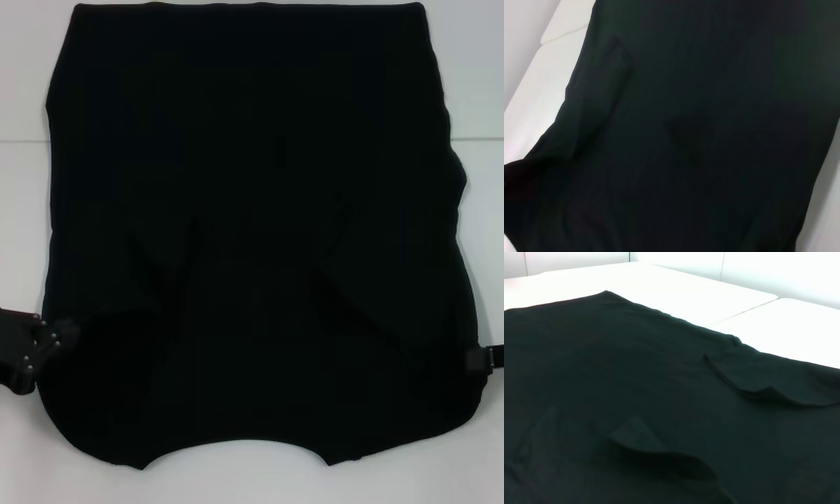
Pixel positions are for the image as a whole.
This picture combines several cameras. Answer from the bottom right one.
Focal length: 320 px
- What is the distance between the camera and pixel (543, 312)?
- about 657 mm
- What is the distance between the camera and the shirt at pixel (635, 372)?
- about 465 mm
- What is the distance between the camera and pixel (783, 431)?
- about 366 mm
- What is the distance between the camera and pixel (525, 352)?
- about 492 mm
- What is the distance between the camera and pixel (646, 384)?
- about 440 mm
- What is the distance between the camera and pixel (579, 481)?
- about 281 mm
